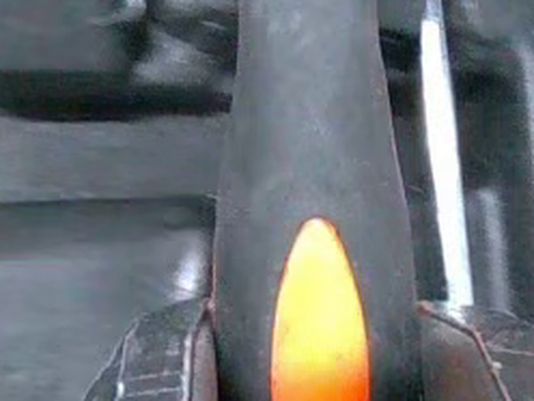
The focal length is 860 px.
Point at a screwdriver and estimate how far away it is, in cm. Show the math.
Position in the image: (317, 246)
Edges: (218, 205), (403, 194)
Size in the image = sqrt((403 - 218)**2 + (205 - 194)**2) = 185 px
Real size ~ 2.0 cm
Depth = focal length * real size / size in the image = 860 * 2.0 / 185 = 9.3 cm
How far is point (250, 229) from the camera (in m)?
0.088
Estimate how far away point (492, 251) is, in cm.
12.9
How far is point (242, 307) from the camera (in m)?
0.088
